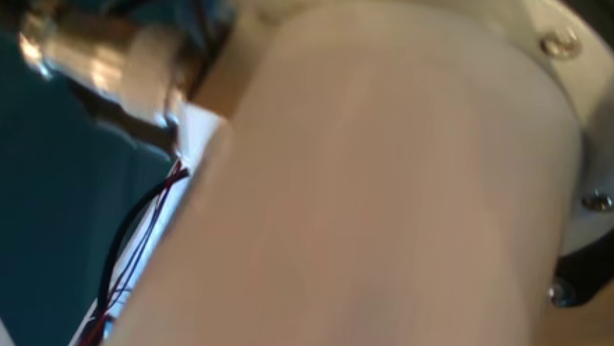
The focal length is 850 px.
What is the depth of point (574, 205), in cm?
23.0
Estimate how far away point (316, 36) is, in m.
0.199
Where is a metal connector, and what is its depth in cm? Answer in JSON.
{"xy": [141, 67], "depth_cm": 21.6}
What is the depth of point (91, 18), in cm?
22.5
